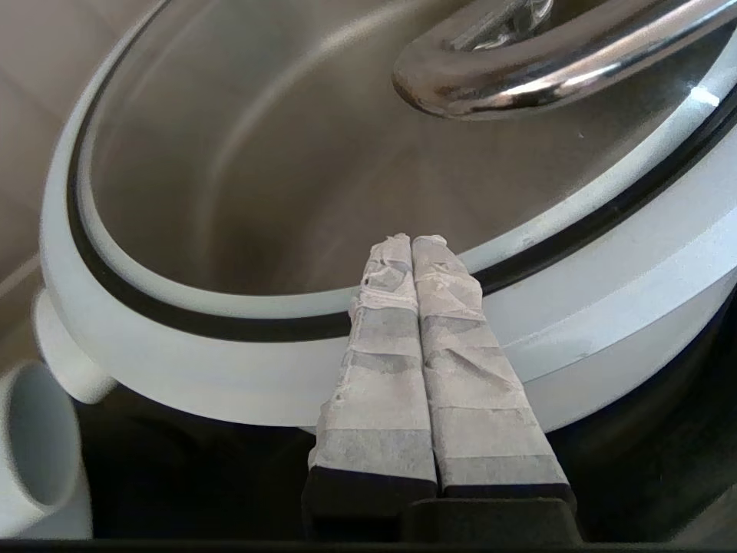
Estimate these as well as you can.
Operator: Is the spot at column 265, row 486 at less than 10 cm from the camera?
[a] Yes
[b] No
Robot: [b]
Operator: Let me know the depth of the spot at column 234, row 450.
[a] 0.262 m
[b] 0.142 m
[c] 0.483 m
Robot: [a]
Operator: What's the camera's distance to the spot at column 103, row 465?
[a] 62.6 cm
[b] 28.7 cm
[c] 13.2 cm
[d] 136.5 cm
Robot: [b]
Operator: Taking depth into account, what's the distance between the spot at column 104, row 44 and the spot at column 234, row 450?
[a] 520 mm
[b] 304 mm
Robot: [b]
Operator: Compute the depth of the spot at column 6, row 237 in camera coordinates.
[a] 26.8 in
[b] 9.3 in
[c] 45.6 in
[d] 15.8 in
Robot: [d]
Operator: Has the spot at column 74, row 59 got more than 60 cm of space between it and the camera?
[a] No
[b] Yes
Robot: [a]
